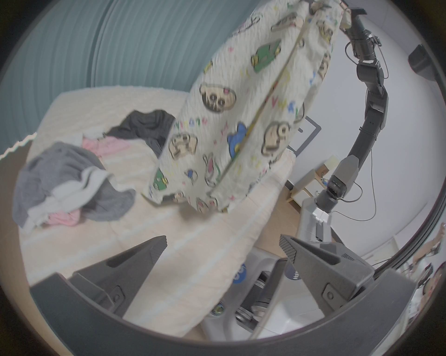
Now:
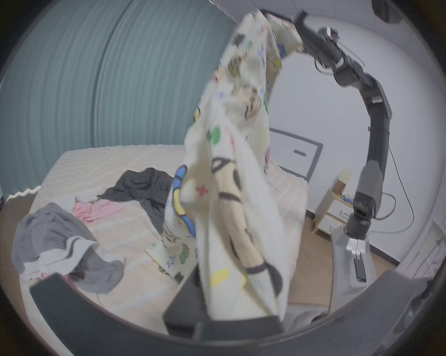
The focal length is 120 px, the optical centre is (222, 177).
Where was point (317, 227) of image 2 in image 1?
[292, 198]
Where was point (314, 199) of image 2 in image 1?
[297, 173]
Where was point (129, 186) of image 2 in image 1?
[136, 125]
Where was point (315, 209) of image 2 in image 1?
[295, 182]
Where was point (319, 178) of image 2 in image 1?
[307, 157]
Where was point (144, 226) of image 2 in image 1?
[152, 162]
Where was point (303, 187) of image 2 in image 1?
[290, 159]
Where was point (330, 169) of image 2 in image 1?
[320, 152]
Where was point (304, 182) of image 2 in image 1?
[293, 155]
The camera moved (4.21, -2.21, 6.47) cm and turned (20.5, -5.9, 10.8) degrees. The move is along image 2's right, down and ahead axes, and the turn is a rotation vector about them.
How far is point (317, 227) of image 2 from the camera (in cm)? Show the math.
Match in image 1: (292, 198)
Lens distortion: too large to triangulate
Depth: about 96.5 cm
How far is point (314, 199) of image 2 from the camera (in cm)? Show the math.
Match in image 1: (297, 173)
Lens distortion: too large to triangulate
Depth: about 119.3 cm
